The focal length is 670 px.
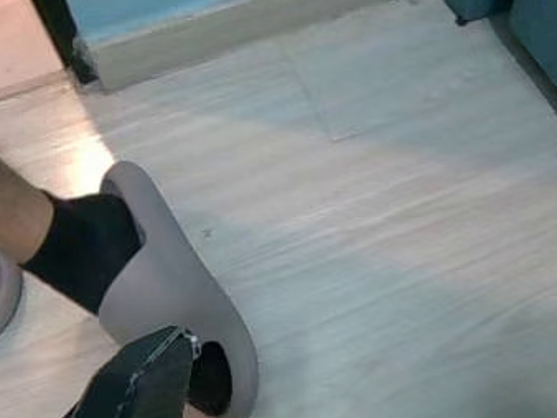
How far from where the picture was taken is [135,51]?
752 millimetres

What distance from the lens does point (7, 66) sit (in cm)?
80.8

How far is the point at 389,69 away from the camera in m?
0.79

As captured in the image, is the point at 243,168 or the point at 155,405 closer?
the point at 155,405

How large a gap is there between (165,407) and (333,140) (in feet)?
2.14

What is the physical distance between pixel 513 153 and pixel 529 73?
0.396ft

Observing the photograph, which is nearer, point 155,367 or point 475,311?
point 155,367

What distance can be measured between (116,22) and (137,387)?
69.1cm

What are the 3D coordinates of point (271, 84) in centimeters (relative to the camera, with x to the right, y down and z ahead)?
(-0.8, -14.2, 78.0)

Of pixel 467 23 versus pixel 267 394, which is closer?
pixel 267 394

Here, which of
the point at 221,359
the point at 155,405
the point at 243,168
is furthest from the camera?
the point at 243,168

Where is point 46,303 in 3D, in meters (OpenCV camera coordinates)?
(-0.221, 0.092, 0.659)

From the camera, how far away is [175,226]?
603 mm

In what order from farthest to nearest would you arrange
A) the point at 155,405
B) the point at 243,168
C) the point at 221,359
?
the point at 243,168 > the point at 221,359 > the point at 155,405

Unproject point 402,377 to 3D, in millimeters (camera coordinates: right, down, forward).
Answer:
(113, 155, 600)

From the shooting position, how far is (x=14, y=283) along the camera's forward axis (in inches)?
25.89

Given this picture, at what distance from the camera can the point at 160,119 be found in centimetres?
76.2

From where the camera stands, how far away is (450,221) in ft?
2.23

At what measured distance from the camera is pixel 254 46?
811 mm

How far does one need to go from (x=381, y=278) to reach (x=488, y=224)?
12.9 centimetres

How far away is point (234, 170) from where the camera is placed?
72.3 cm

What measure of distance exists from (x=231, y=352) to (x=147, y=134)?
0.32 m

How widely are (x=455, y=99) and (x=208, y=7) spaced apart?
11.56 inches
